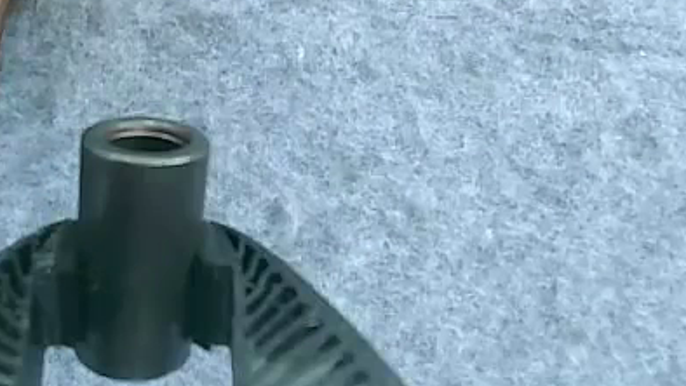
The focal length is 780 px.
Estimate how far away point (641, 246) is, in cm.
18.6
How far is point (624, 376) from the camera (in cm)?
17.6
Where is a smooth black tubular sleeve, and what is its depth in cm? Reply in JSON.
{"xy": [138, 230], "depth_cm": 11.4}
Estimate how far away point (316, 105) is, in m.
0.195
